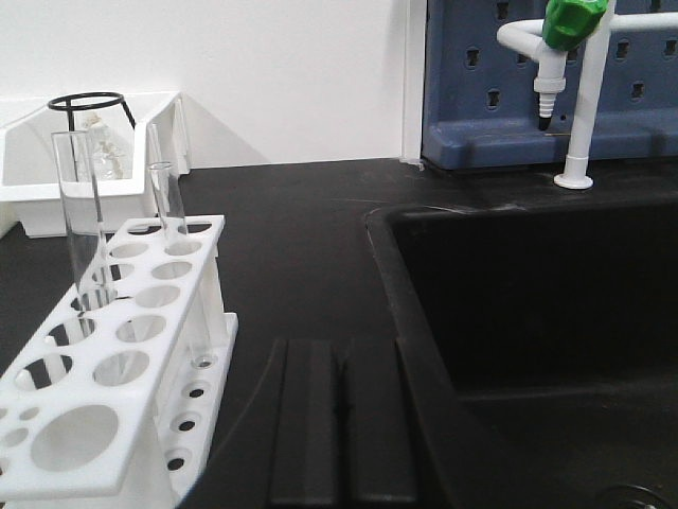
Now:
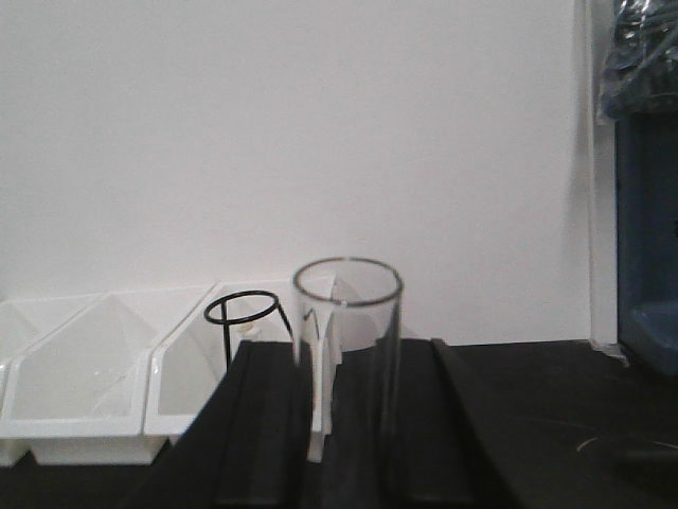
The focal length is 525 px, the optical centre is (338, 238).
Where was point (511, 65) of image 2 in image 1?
out of view
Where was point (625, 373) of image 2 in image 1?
[420, 174]
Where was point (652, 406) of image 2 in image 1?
[432, 190]
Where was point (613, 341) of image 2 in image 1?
[417, 157]
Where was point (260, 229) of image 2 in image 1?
[105, 39]
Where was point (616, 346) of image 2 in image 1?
[418, 159]
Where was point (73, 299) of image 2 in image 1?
out of view
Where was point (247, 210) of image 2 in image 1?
[90, 18]
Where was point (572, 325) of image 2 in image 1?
[388, 145]
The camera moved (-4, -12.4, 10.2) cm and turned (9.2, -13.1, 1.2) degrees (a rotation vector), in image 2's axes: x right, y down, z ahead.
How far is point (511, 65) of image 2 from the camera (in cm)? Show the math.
In image 1: out of view, so can't triangulate
Estimated depth ~ 58.1 cm
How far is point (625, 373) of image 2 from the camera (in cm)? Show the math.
In image 1: (420, 174)
Lens distortion: small
Without the rotation = (420, 174) rotated by (-9.2, 13.1, -1.2) degrees = (548, 254)
Shift in y = 254 - 373 = -119 px
Pixels from centre = 254 - 238 = 16 px
Depth = (focal length * move down - pixels from centre * move ahead) / shift = (525 * (-12.4) - 16 * 10.2) / (-119) = (-6510 - 163.2) / (-119) = -6673.2 / (-119) = 56.1 cm
